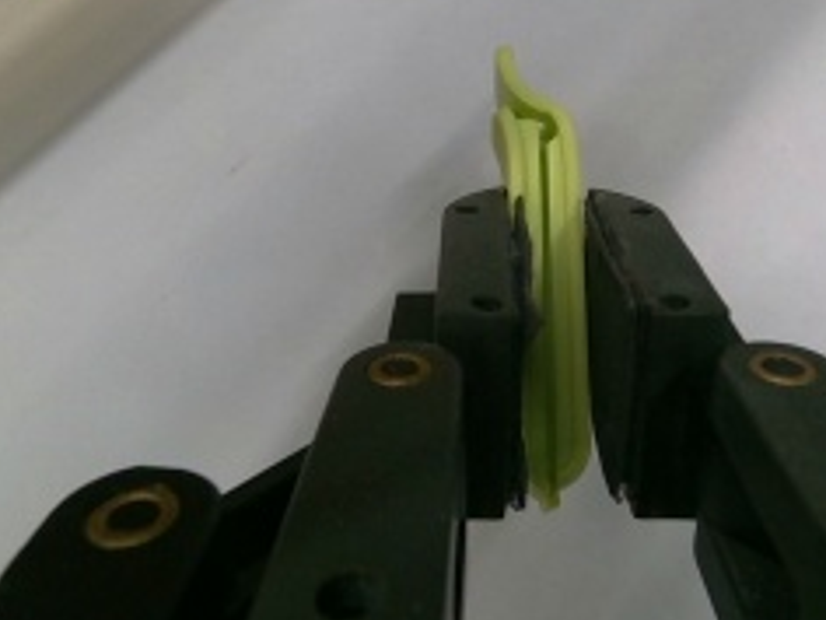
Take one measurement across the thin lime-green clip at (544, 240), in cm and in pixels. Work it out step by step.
Physical size ≈ 4.8 cm
Edges: (533, 94), (565, 488)
Apparent size = √((565 - 533)² + (488 - 94)²) = 395 px
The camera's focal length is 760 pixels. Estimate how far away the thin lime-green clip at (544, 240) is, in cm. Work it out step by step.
Distance = focal length × physical size / apparent size = 760 × 4.8 / 395 = 9.2 cm
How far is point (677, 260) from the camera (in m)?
0.087
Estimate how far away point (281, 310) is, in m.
0.137
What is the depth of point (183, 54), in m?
0.160
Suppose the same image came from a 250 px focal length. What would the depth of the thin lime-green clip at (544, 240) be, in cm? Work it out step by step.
Distance = focal length × physical size / apparent size = 250 × 4.8 / 395 = 3.0 cm
